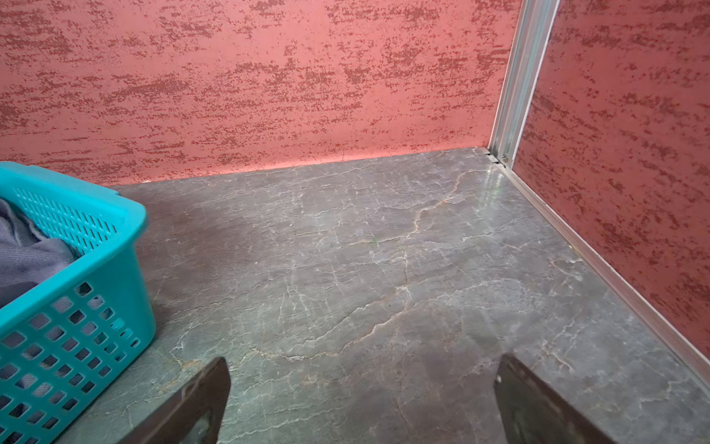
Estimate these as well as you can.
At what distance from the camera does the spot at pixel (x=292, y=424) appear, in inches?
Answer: 7.0 inches
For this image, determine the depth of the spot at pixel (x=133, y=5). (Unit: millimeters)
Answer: 336 millimeters
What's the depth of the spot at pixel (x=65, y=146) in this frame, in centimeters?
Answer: 42.9 centimeters
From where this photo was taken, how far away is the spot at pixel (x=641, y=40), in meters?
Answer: 0.244 meters
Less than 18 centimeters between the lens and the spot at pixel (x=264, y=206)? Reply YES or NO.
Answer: NO
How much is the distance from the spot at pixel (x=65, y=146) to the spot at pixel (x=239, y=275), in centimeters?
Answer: 40.4 centimeters
